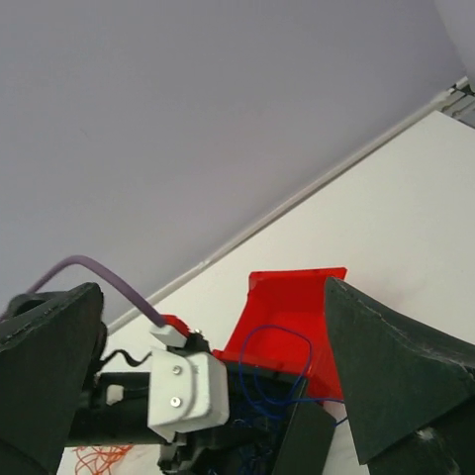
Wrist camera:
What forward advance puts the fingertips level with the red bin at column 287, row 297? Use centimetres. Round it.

18

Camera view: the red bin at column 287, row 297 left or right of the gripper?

right

